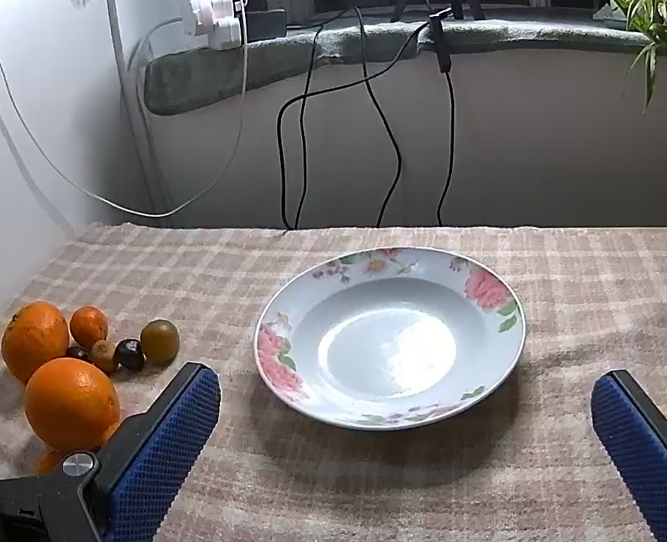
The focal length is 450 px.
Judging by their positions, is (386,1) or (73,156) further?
(386,1)

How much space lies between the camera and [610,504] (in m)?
0.18

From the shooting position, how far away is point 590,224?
0.53 m

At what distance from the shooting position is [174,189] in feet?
2.31

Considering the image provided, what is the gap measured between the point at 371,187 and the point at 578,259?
1.007 ft

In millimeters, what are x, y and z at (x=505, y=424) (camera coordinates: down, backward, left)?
(93, -243, -99)

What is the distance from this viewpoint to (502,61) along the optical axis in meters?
0.46

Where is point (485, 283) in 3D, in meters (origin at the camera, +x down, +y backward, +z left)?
(0.010, -0.318, -0.111)

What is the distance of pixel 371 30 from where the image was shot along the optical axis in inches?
19.39

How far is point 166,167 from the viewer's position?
687mm

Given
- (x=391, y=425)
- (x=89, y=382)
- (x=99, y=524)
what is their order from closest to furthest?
(x=99, y=524) → (x=391, y=425) → (x=89, y=382)

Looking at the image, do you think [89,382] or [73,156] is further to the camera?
[73,156]

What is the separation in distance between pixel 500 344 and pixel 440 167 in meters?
0.34

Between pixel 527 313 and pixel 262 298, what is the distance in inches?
8.87

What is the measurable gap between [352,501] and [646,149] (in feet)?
1.74

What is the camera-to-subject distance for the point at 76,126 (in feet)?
1.82

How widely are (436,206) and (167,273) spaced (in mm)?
354

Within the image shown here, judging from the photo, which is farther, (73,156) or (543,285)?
(73,156)

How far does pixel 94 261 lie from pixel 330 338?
0.35m

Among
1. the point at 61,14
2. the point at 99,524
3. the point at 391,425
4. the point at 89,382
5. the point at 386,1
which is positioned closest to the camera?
the point at 99,524

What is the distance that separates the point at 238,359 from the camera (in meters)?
0.34

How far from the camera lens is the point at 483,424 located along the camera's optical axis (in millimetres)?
247

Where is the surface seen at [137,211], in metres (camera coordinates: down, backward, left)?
(-0.095, -0.710, 0.334)
